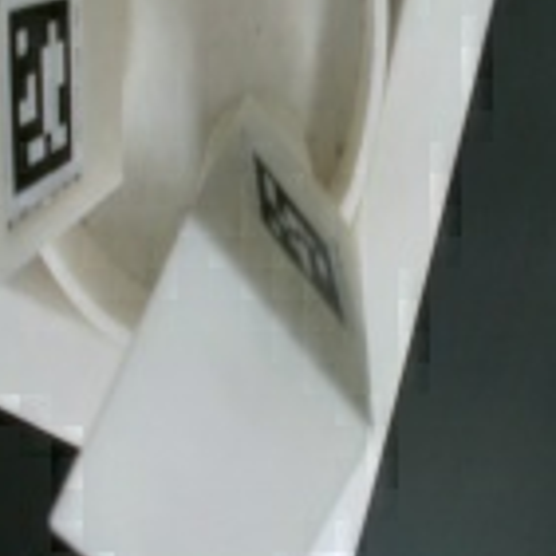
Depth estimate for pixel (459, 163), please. About 19.1 cm.
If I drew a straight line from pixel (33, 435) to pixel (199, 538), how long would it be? About 12.9 cm.
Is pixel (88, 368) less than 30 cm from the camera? Yes.
